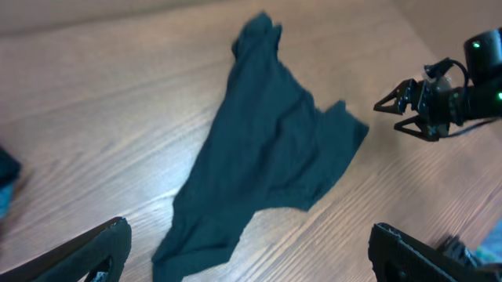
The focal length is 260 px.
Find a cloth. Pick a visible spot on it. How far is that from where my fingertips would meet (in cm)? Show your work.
Where the fingertips would meet: pixel (249, 231), depth ~ 9.5 cm
Cloth: pixel (279, 148), depth ~ 51.8 cm
Forward = object depth - fingertip depth = 51.8 - 9.5 = 42.3 cm
Right of the fingertips ~ 5.7 cm
Down from the fingertips ~ -2.0 cm
Total distance = sqrt(forward**2 + right**2 + down**2) = sqrt(42.3**2 + 5.7**2 + (-2.0)**2) = 42.7 cm
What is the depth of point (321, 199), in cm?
51.3
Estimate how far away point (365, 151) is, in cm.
59.1
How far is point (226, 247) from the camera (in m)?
0.42
